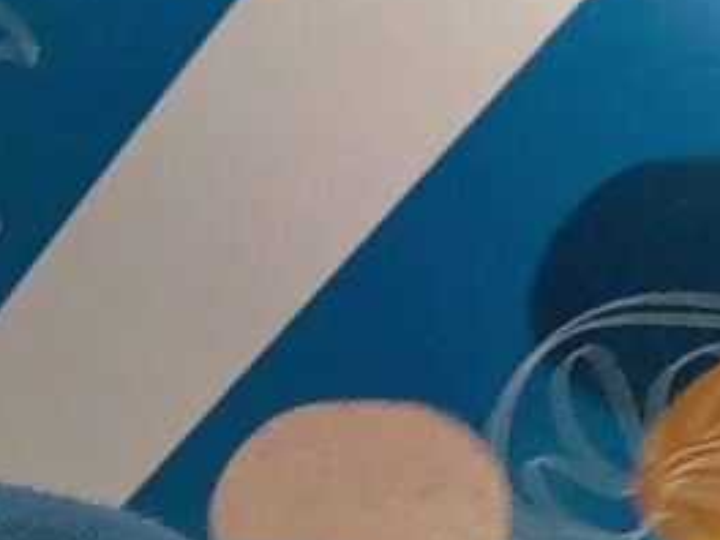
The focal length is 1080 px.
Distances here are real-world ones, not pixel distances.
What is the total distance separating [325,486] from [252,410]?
64 mm

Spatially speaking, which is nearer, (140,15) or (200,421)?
(140,15)

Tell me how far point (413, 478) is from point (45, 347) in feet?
0.71

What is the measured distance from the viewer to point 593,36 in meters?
0.50

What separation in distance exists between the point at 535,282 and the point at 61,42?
262mm

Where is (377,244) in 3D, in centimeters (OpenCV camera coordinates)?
(0.9, -1.3, 54.7)

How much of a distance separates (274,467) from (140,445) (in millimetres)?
76

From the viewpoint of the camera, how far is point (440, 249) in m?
0.55

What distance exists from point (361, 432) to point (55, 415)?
170 mm

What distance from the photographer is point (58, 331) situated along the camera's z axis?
0.57m

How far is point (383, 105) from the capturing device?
1.703 feet

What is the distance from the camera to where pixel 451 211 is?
0.54 meters

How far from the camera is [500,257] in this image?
0.55m

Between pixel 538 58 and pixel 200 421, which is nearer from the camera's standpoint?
pixel 538 58

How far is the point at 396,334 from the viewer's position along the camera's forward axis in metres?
0.57

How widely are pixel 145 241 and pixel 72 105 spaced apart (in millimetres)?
77

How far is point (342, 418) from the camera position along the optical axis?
1.927 feet

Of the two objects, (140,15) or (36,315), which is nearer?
(140,15)

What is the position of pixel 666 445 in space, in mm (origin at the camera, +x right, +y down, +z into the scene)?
(168, 97, 588)

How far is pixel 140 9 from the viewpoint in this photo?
1.654 feet

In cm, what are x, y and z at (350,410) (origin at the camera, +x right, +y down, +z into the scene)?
(-0.6, 7.7, 58.5)
